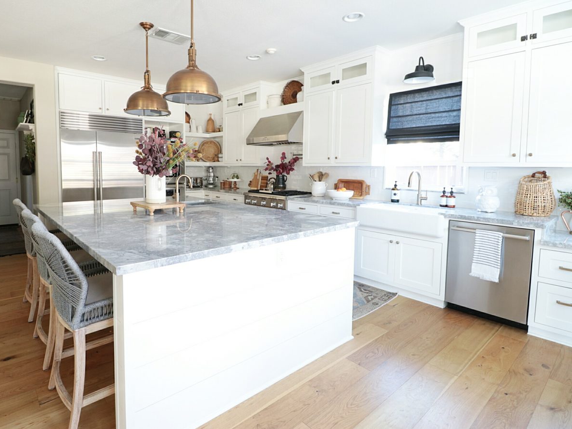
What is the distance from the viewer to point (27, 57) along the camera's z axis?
436 cm

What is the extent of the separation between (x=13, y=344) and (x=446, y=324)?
328 centimetres

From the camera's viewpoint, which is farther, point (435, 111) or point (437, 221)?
point (435, 111)

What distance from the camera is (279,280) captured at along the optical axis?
6.75 ft

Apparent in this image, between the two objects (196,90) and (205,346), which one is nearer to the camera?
(205,346)

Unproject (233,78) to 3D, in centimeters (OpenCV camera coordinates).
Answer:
(-76, -198, 516)

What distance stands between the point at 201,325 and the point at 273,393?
664 mm

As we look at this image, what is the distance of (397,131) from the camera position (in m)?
3.96

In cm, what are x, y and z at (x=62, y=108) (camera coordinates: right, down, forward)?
(-305, -145, 481)

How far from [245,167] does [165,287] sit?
4903 mm

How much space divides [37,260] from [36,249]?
0.75ft

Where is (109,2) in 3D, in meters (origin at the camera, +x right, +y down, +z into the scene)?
(-1.41, -1.69, 2.83)

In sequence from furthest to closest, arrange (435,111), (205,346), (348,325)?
(435,111)
(348,325)
(205,346)

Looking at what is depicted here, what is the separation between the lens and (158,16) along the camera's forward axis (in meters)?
3.08

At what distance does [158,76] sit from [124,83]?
57cm

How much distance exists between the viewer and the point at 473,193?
3.50 meters

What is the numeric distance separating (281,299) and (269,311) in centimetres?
10

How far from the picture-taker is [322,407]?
1.91 meters

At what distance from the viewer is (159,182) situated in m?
2.70

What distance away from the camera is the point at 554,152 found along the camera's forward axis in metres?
2.77

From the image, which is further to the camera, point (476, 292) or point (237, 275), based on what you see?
point (476, 292)

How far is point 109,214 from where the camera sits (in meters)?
2.63

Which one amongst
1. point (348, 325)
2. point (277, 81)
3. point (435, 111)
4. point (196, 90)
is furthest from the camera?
point (277, 81)
